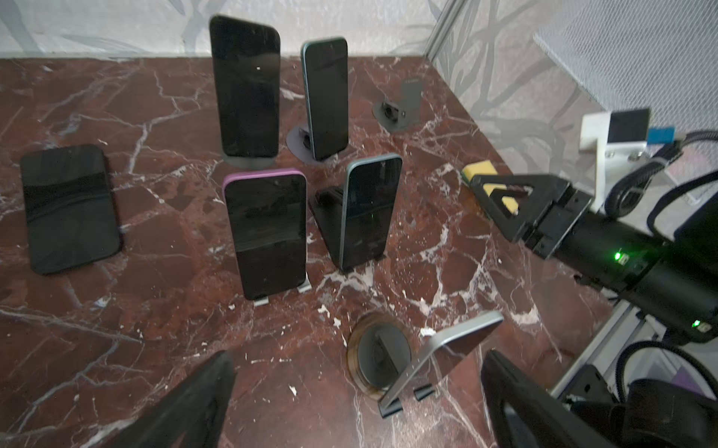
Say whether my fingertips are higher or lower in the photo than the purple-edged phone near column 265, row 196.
Lower
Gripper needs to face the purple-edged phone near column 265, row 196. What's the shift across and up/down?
Left 7.9cm; up 0.7cm
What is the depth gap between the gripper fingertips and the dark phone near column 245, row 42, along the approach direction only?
27.0cm
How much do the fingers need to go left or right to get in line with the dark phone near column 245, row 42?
Left 11.9cm
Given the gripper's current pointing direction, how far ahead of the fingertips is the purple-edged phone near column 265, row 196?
15.0cm
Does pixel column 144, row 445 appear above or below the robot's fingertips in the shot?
Below
